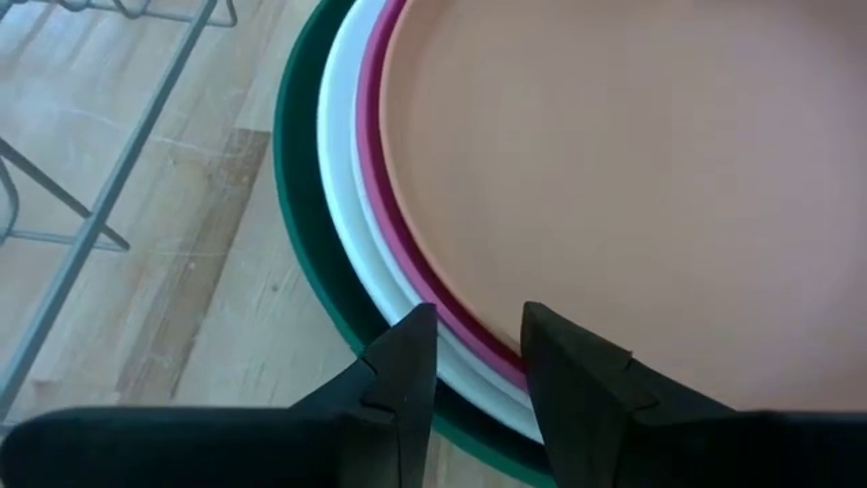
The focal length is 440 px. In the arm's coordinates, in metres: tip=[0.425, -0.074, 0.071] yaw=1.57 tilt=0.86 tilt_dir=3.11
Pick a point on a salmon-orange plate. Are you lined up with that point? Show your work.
Salmon-orange plate: pixel (637, 161)
Spot straight below the gripper: (476, 329)
Gap right in the picture ≈ 0.053 m
Gap up in the picture ≈ 0.055 m
Picture right, in the arm's axes = (cos(yaw), sin(yaw)) = (cos(1.57), sin(1.57)) = (0.001, 1.000)
Picture up, in the arm's axes = (-sin(yaw), cos(yaw)) = (-1.000, 0.001)
Move = gap right * picture right + gap up * picture up = 0.053 * (0.001, 1.000) + 0.055 * (-1.000, 0.001) = (-0.055, 0.053) m
New position = tip + move = (0.425, -0.074) + (-0.055, 0.053) = (0.370, -0.021) m
Distance to move = sqrt((-0.055)^2 + 0.053^2) = 0.076 m
Lined up (within 0.02 m)? 0.076 >= 0.02, so no
